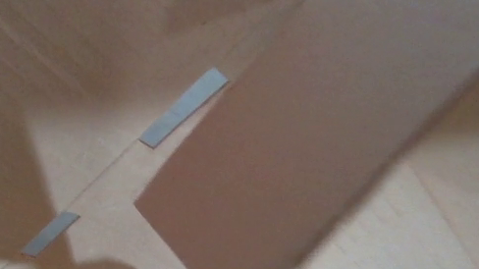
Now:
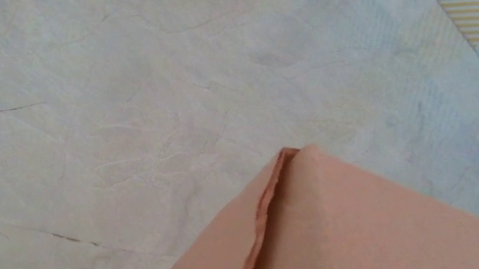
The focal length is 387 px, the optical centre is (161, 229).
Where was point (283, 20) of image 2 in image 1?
out of view
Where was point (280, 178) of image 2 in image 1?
moved
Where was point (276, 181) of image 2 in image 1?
moved
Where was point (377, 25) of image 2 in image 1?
out of view
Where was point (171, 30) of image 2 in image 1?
out of view
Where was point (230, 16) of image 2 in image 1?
out of view
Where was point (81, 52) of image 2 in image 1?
out of view
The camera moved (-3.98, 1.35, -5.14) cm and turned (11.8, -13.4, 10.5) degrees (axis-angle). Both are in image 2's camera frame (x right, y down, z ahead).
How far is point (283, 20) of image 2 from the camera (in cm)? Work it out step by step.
Same point in image 1: out of view, so can't triangulate
Depth by eye ≈ 28.8 cm
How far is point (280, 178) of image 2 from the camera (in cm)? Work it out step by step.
Same point in image 1: it moved, so can't triangulate
Depth by eye ≈ 5.8 cm
